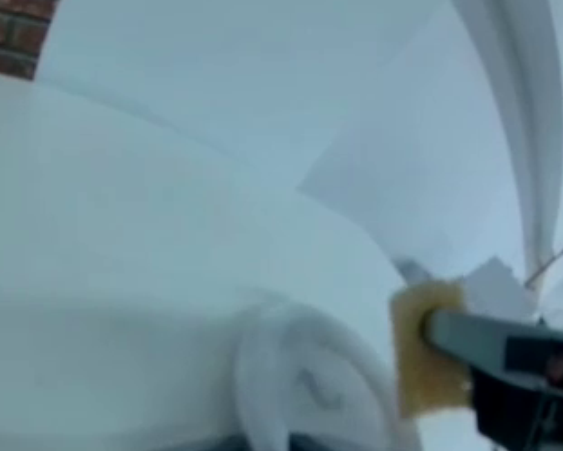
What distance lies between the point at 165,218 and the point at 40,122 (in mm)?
155

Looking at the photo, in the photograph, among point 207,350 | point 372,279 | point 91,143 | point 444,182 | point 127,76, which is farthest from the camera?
point 444,182

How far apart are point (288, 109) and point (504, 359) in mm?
387

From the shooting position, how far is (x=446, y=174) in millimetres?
894

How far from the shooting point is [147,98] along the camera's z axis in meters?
0.32

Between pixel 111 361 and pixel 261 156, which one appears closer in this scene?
pixel 111 361

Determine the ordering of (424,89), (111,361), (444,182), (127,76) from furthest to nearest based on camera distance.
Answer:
1. (444,182)
2. (424,89)
3. (127,76)
4. (111,361)

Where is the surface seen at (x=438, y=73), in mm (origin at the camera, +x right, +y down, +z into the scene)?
(392, -403, 643)

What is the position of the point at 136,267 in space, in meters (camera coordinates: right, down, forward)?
(-0.083, 0.021, 0.144)

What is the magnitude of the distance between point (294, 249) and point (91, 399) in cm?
24.2

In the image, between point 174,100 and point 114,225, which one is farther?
point 174,100

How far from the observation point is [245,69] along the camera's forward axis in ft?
1.14

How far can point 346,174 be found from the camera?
29.75 inches

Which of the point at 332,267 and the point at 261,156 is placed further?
the point at 261,156

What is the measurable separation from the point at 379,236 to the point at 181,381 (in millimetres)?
968

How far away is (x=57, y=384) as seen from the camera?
71mm

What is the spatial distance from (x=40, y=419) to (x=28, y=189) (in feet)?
0.46

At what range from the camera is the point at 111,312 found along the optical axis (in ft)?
0.36

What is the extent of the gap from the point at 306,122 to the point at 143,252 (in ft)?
1.12

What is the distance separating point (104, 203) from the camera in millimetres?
168

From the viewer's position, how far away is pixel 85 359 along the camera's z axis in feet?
0.28

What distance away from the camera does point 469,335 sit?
0.417 ft

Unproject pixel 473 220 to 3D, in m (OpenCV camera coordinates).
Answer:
(0.884, -0.067, 1.161)
